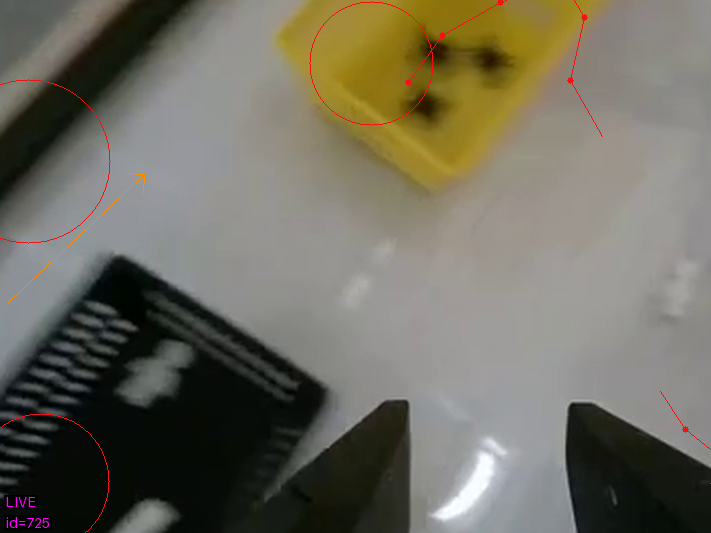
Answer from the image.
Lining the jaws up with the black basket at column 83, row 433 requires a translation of 17.0 centimetres to the left and 9.6 centimetres down.
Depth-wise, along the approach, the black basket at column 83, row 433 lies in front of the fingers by 16.4 centimetres.
